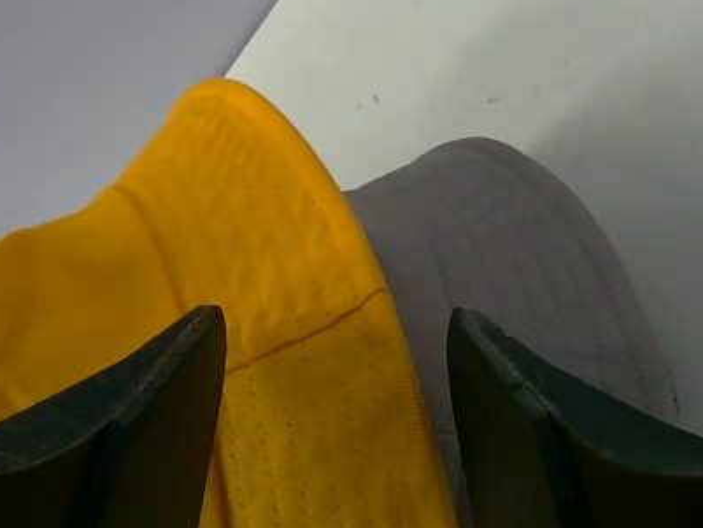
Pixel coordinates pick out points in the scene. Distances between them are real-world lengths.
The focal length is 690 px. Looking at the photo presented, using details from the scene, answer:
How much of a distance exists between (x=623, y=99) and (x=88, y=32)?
1.487ft

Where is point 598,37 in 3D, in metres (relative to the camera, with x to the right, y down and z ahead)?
(0.118, -0.108, 0.324)

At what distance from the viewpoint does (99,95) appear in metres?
0.641

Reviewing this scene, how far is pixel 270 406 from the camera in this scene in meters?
0.148

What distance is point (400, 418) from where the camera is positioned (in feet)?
0.460

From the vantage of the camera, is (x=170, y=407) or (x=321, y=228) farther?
(x=321, y=228)

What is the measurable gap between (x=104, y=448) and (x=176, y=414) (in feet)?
0.096

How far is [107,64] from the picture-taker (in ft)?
2.001

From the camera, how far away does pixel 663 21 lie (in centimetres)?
29.9

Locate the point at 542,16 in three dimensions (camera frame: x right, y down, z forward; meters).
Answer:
(0.099, -0.128, 0.352)

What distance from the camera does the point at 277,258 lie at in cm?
16.2

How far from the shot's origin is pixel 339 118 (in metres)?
0.484

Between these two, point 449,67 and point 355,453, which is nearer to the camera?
point 355,453

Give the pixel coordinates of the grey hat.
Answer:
[516,242]

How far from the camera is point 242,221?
0.171 m

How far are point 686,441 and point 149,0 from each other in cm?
57.6

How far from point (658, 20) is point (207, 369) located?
0.270 meters

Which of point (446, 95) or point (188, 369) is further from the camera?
point (446, 95)
